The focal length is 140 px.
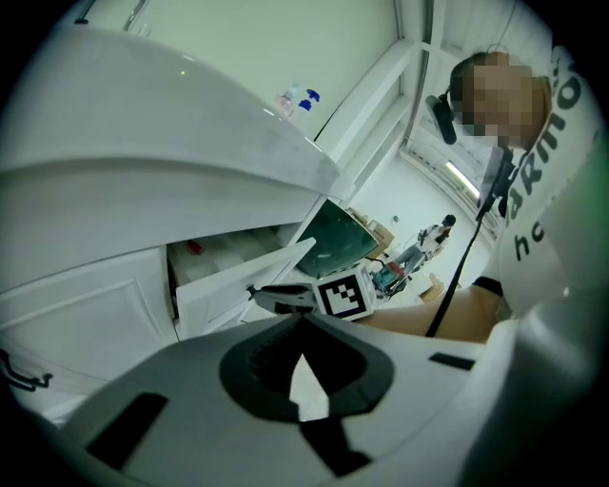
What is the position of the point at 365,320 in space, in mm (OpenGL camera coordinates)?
(95, -114, -190)

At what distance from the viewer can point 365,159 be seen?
1761mm

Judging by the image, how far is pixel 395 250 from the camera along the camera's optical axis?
3.48 metres

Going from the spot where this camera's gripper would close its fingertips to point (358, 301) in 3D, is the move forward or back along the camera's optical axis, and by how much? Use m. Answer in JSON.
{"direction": "forward", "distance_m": 0.067}

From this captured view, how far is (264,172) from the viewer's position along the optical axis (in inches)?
4.20

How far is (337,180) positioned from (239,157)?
18.7 centimetres

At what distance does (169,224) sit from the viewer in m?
0.10

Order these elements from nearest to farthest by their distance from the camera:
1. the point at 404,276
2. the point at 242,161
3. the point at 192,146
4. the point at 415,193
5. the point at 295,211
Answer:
the point at 192,146 < the point at 242,161 < the point at 295,211 < the point at 404,276 < the point at 415,193

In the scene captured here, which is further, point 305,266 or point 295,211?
point 305,266

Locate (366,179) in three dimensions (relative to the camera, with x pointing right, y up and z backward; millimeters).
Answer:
(1224, 1232, -2447)

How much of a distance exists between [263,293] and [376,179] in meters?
3.99

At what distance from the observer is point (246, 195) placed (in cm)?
15.7

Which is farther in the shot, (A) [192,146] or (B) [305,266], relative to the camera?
(B) [305,266]

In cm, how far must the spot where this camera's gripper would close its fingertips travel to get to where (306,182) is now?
14.0

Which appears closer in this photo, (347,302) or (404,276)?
(347,302)

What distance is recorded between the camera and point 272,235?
388mm

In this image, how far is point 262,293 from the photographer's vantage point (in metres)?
0.24

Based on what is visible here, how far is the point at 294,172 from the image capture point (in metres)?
0.14

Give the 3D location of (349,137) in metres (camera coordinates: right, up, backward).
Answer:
(0.425, 0.956, -1.074)

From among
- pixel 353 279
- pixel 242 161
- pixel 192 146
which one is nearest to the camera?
pixel 192 146

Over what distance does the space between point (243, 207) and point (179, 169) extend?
0.09 meters

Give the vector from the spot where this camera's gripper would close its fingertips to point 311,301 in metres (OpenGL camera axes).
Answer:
(0.007, -0.036, -0.106)

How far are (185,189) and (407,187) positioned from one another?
4.36 meters

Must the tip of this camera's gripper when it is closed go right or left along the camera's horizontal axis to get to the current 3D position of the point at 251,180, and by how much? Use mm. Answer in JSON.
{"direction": "left", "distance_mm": 63}

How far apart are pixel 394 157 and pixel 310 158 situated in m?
4.34

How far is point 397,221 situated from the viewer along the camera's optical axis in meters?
3.40

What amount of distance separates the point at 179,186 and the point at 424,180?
457.0 cm
